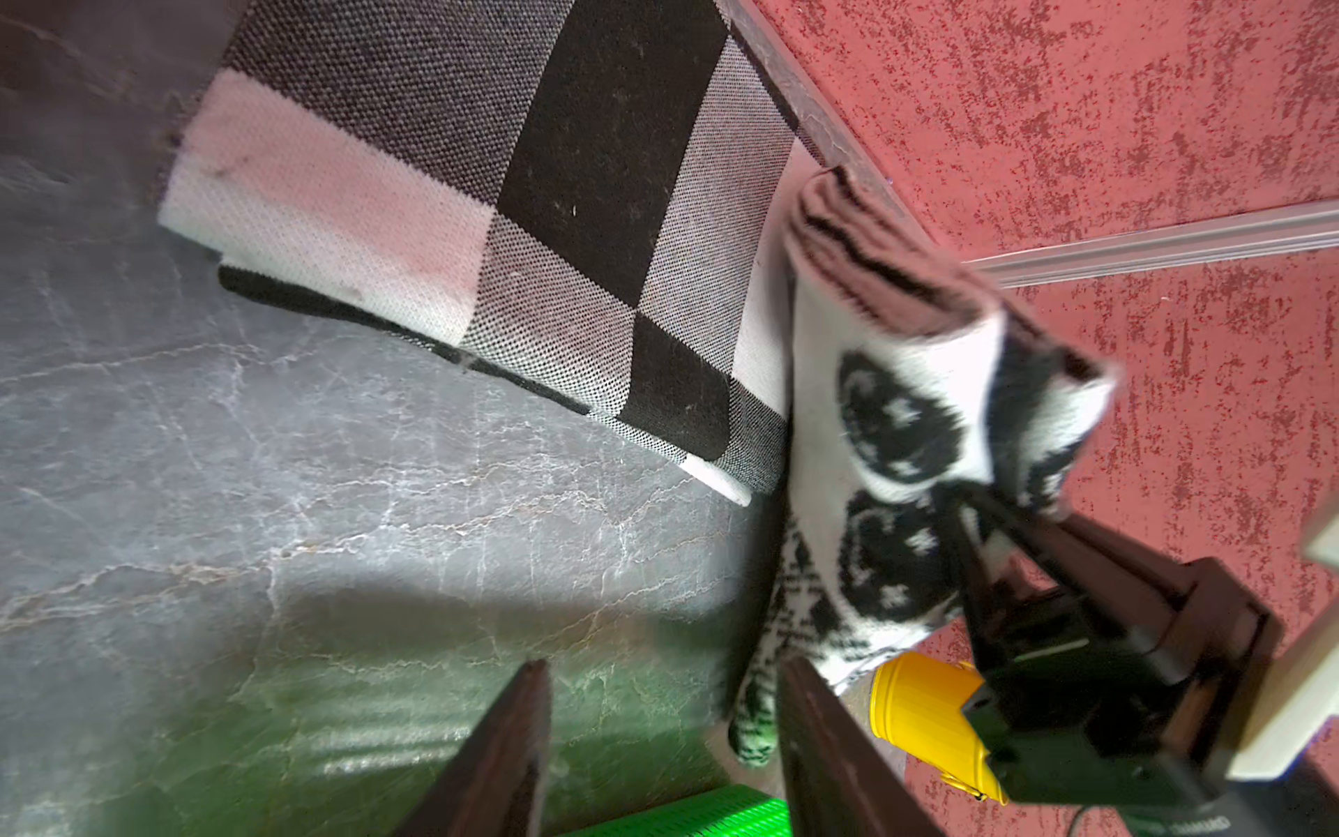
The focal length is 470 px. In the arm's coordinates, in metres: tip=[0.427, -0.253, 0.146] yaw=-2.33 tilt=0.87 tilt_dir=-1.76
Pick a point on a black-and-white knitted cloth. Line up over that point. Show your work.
Black-and-white knitted cloth: at (941, 390)
Going straight down, the gripper lands at: (434, 539)
Offset right in the picture ~ 0.156 m
Offset up in the picture ~ 0.055 m
Picture right, in the arm's axes = (cos(yaw), sin(yaw)) = (cos(-2.33), sin(-2.33)) = (-0.688, -0.725)
Picture up, in the arm's axes = (-sin(yaw), cos(yaw)) = (0.725, -0.688)
Move = offset right * picture right + offset up * picture up = 0.156 * (-0.688, -0.725) + 0.055 * (0.725, -0.688) = (-0.067, -0.151) m
Target = tip + move = (0.427, -0.253) + (-0.067, -0.151) = (0.360, -0.404) m
Length of the move = sqrt((-0.067)**2 + (-0.151)**2) = 0.165 m
Lined up to begin with (within 0.02 m)? 0.165 >= 0.02, so no
